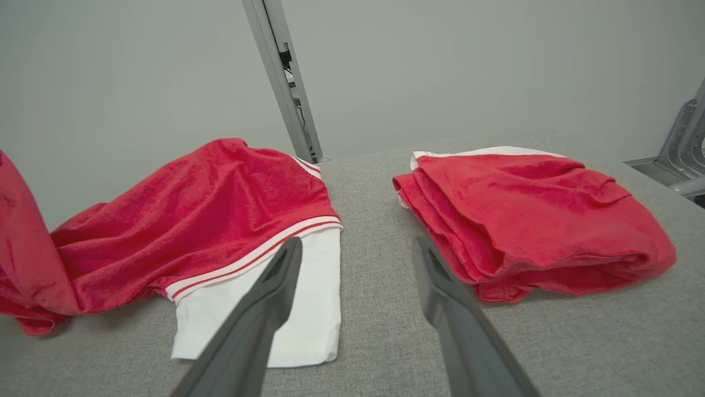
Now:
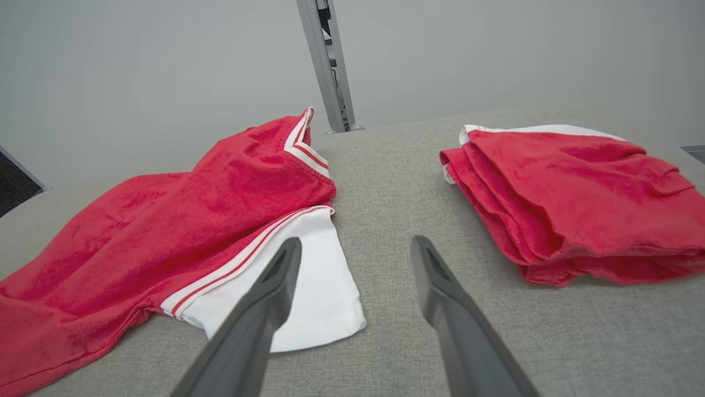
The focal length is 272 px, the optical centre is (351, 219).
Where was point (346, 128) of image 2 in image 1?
[314, 161]
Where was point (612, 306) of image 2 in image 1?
[567, 319]
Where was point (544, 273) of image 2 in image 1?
[495, 291]
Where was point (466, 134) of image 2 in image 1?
[415, 160]
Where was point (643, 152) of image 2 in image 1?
[582, 166]
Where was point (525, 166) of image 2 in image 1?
[468, 186]
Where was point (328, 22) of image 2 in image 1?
[289, 64]
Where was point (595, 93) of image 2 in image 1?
[542, 118]
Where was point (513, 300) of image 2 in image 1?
hidden
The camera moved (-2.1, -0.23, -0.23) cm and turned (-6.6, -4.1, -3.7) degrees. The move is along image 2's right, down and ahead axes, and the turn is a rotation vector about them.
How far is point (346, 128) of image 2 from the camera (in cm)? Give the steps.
Match in image 1: (314, 161)
Lens distortion: small
Corrected for the turn = (314, 161) rotated by (6.6, 4.1, 3.7) degrees = (338, 126)
Disparity in x = 338 - 346 = -8 px, too small to triangulate
Depth ~ 69.3 cm
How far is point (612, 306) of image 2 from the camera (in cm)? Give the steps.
Match in image 1: (567, 319)
Lens distortion: too large to triangulate
Depth ~ 15.6 cm
